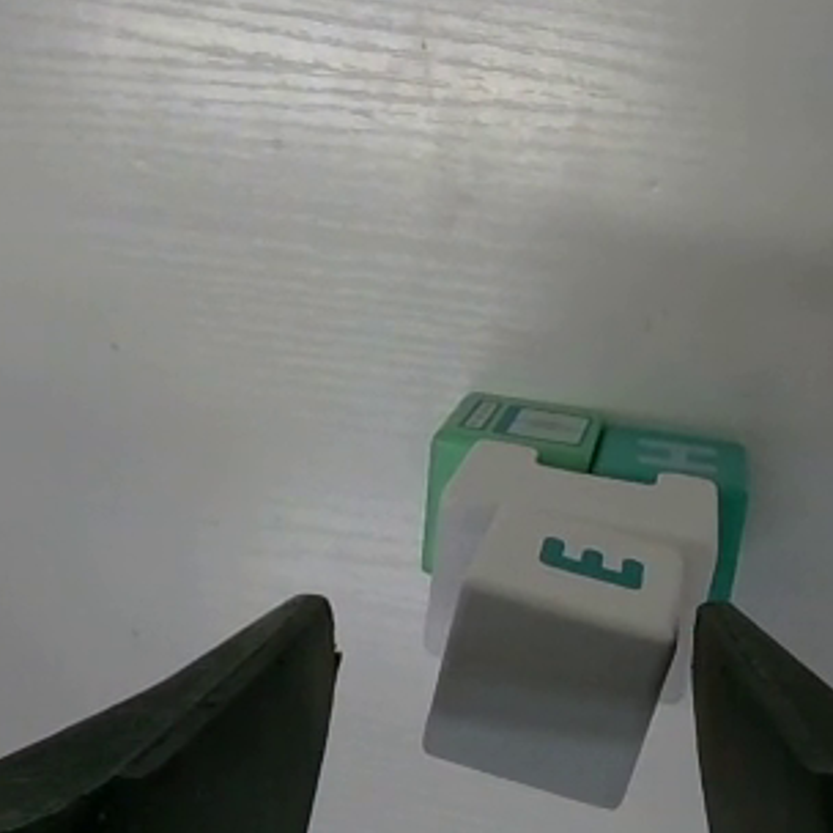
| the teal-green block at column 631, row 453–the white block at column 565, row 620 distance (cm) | 7.1 |
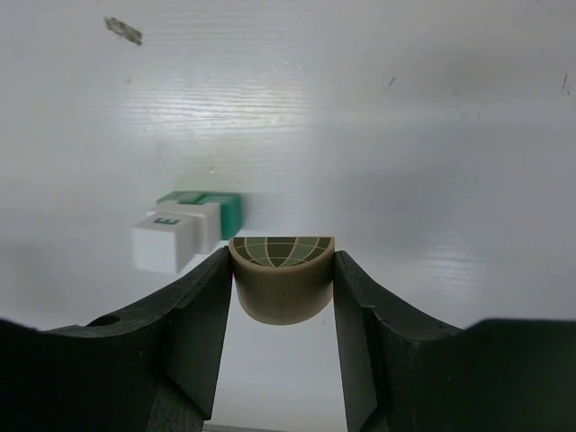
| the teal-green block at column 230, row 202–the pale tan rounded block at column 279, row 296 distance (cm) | 15.6 |
